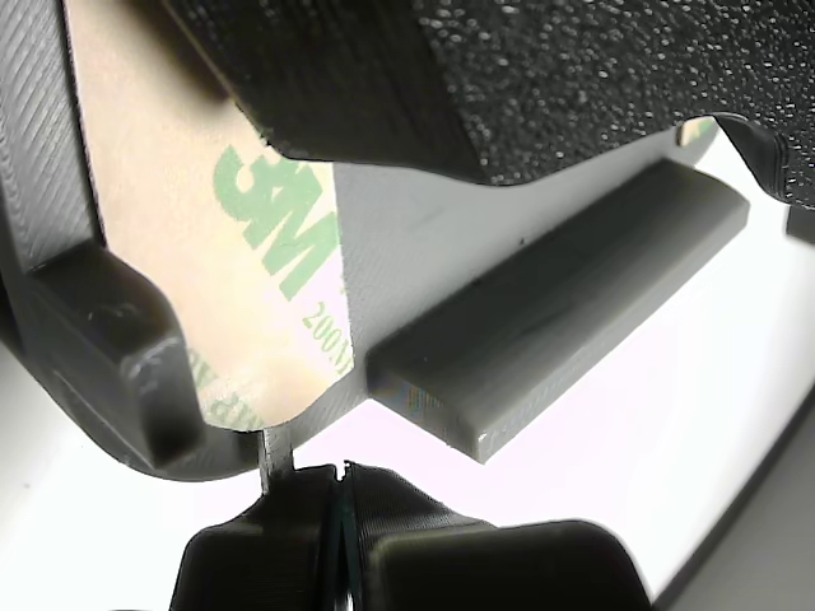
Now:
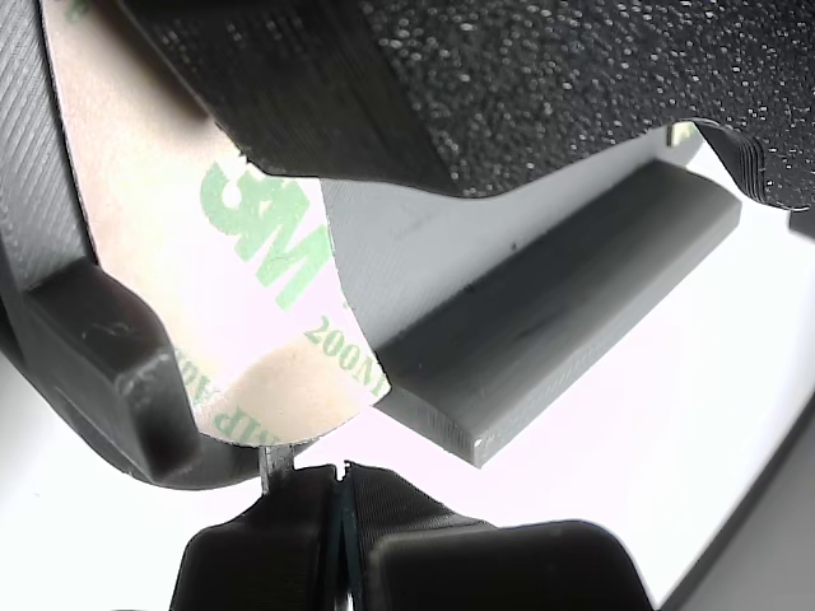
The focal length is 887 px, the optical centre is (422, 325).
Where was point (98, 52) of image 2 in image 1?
[115, 27]
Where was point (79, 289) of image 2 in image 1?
[86, 270]
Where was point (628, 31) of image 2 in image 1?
[667, 21]
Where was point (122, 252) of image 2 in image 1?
[131, 234]
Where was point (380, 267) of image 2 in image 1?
[390, 258]
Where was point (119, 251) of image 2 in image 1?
[128, 233]
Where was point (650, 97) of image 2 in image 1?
[683, 89]
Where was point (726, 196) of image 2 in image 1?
[734, 196]
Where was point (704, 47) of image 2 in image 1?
[739, 41]
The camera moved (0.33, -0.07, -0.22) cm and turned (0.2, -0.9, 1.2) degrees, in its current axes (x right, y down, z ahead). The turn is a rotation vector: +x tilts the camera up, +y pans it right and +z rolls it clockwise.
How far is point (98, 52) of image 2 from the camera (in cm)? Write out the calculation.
Same point in image 1: (115, 27)
Lens distortion: too large to triangulate
Depth ≈ 7.5 cm
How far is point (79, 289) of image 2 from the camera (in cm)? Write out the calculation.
Same point in image 1: (86, 270)
Lens distortion: too large to triangulate
Depth ≈ 7.9 cm
